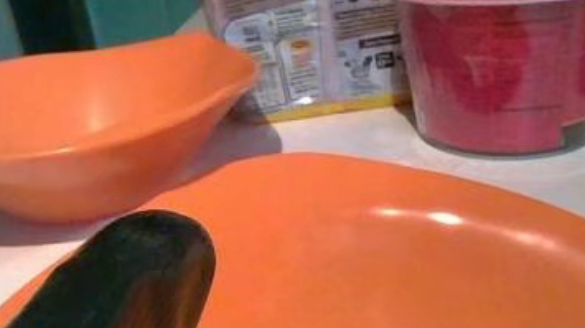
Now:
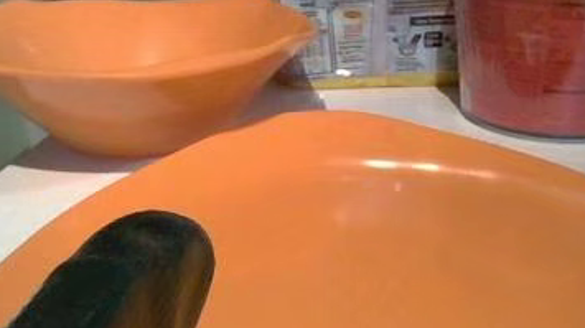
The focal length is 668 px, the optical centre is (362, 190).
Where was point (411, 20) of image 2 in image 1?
[360, 43]
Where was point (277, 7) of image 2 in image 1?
[221, 48]
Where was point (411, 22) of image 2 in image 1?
[360, 45]
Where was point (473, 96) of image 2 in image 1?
[427, 119]
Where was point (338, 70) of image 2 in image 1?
[292, 100]
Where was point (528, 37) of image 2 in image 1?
[473, 59]
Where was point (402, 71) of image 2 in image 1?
[358, 95]
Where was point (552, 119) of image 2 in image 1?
[508, 137]
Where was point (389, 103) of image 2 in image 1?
[346, 131]
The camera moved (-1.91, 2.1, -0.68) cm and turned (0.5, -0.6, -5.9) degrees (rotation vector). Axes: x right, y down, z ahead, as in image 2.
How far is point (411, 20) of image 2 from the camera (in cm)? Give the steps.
In image 1: (360, 43)
Lens distortion: small
Corrected for the turn = (360, 43) rotated by (-0.5, 0.6, 5.9) degrees = (382, 50)
Shift in y = 50 - 20 = 30 px
Pixels from centre = 50 - 190 = -140 px
Depth = (focal length * move down - pixels from centre * move ahead) / shift = (668 * 2.1 - (-140) * (-0.68)) / 30 = (1402.8 - 95.2) / 30 = 1307.6 / 30 = 43.6 cm
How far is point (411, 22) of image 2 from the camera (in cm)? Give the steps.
In image 1: (360, 45)
Lens distortion: small
Corrected for the turn = (360, 45) rotated by (-0.5, 0.6, 5.9) degrees = (382, 52)
Shift in y = 52 - 22 = 30 px
Pixels from centre = 52 - 190 = -138 px
Depth = (focal length * move down - pixels from centre * move ahead) / shift = (668 * 2.1 - (-138) * (-0.68)) / 30 = (1402.8 - 93.84) / 30 = 1308.96 / 30 = 43.6 cm
